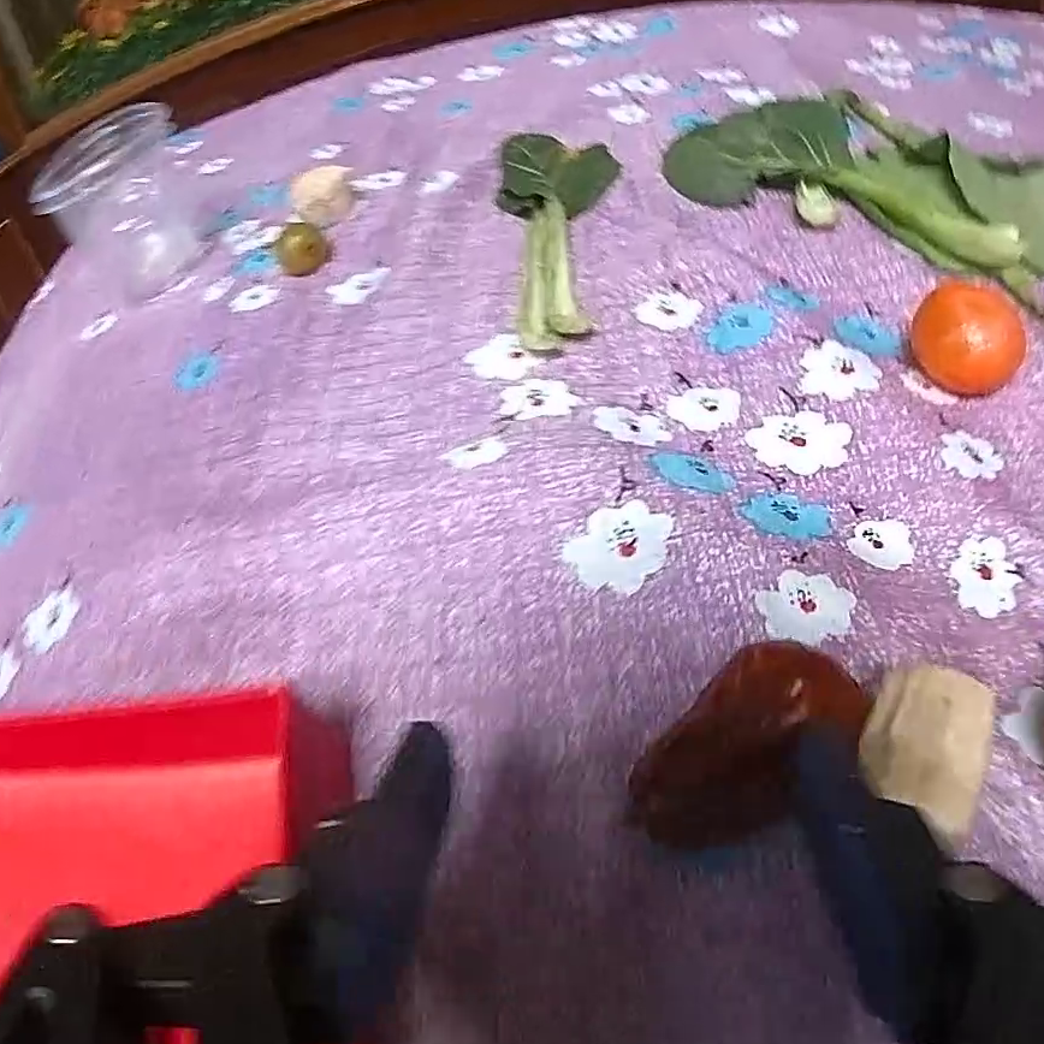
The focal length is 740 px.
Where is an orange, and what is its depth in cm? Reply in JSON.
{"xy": [967, 337], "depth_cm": 18.6}
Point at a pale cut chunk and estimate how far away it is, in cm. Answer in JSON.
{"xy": [929, 740], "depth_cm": 12.2}
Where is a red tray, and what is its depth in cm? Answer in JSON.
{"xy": [27, 734], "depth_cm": 13.1}
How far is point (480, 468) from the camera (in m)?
0.201
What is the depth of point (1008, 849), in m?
0.129
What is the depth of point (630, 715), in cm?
15.9
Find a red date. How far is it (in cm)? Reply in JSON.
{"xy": [742, 746], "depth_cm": 12.8}
